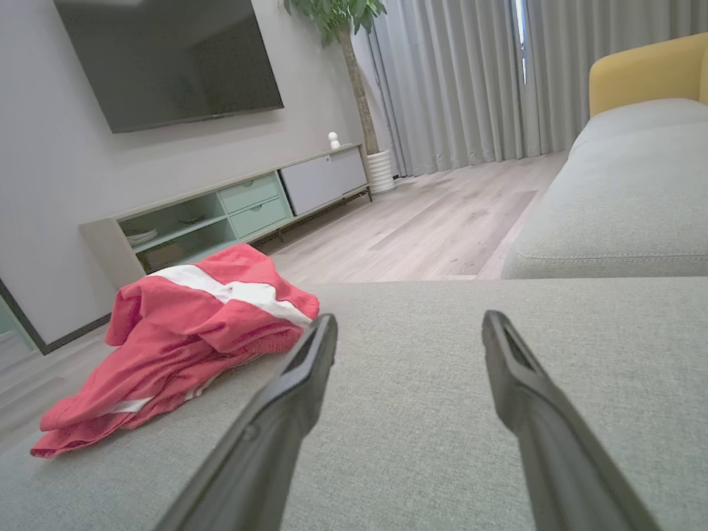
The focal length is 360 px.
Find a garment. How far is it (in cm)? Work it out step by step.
Position in the image: (209, 314)
Edges: (126, 285), (186, 400)
Apparent size = √((186 − 126)² + (400 − 285)²) = 130 px
True size ≈ 12.7 cm
Depth = focal length × true size ÷ apparent size = 360 × 12.7 ÷ 130 = 35.2 cm
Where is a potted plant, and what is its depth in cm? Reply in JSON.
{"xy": [346, 21], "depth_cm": 290.4}
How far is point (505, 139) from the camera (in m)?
3.385
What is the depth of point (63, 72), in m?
1.612
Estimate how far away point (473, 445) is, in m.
0.226
